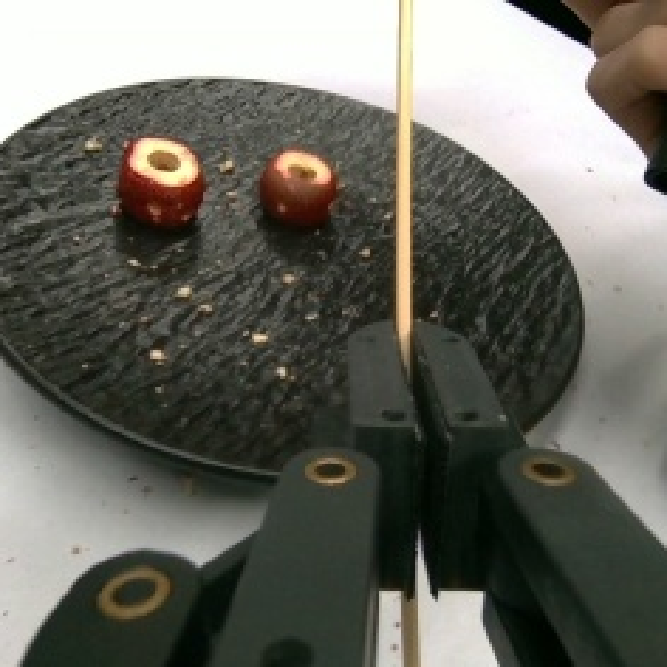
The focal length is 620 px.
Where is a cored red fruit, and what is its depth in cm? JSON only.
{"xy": [162, 179], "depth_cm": 20.4}
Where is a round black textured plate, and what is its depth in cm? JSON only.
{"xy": [94, 289], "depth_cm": 18.4}
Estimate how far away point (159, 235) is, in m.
0.213
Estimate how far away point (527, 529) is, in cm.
6.3
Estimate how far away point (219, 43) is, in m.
0.356
